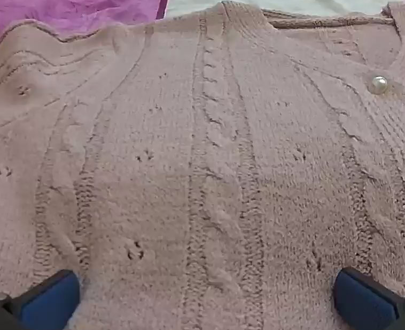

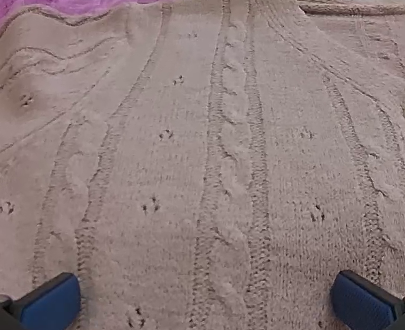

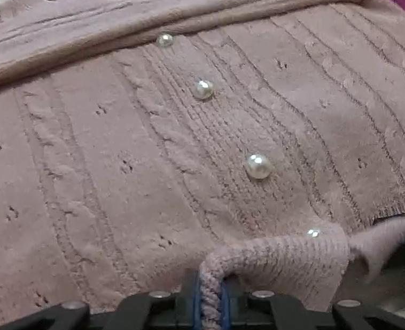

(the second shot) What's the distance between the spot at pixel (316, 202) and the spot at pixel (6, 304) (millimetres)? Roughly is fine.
126
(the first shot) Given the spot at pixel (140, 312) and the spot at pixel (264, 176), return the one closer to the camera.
spot at pixel (140, 312)
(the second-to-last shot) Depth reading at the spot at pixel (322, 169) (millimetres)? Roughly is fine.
176
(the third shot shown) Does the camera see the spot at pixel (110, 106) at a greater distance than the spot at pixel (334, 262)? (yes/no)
yes
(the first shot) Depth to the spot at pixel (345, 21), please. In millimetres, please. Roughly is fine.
324
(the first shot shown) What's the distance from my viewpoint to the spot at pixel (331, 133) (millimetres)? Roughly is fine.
188
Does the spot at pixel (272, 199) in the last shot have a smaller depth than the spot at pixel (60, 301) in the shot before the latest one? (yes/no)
no
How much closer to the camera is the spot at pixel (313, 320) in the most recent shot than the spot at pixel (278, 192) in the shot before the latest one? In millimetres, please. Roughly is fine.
84
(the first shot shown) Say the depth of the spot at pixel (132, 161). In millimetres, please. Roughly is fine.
180
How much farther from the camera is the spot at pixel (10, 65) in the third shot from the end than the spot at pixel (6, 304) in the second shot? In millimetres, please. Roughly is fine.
173
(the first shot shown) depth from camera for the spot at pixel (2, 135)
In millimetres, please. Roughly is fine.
203
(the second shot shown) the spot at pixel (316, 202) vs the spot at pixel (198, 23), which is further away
spot at pixel (198, 23)
